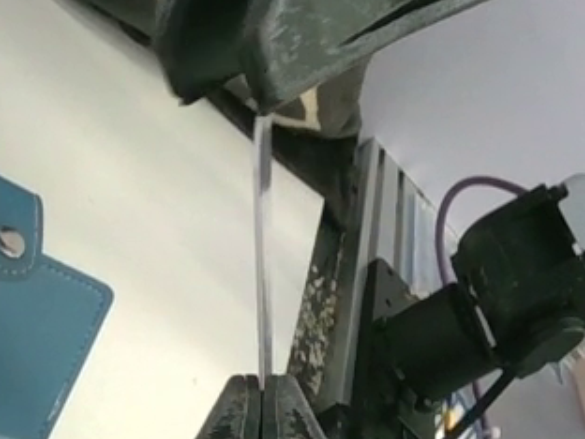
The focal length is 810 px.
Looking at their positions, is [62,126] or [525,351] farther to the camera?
[525,351]

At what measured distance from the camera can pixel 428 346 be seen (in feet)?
1.637

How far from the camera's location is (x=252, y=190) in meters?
0.532

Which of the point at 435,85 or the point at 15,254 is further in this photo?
the point at 435,85

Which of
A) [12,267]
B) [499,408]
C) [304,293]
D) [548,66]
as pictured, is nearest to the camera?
[12,267]

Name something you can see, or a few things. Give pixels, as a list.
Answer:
- credit card [261, 267]

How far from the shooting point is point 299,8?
0.117 m

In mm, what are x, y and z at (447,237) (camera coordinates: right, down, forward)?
(152, 19, 803)

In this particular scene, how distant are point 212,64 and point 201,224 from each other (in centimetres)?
32.0

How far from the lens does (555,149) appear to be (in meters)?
0.793

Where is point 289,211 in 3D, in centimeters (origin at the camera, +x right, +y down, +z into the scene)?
(-0.2, -0.5, 56.1)

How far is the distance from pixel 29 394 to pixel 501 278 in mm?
293

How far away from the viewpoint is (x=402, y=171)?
2.662 ft

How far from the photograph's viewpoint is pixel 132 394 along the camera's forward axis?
0.336 meters

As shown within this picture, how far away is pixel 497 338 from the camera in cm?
47.0

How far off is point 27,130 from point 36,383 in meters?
0.162

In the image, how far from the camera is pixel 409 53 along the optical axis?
0.757 meters

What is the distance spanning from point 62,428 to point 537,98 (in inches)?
23.53
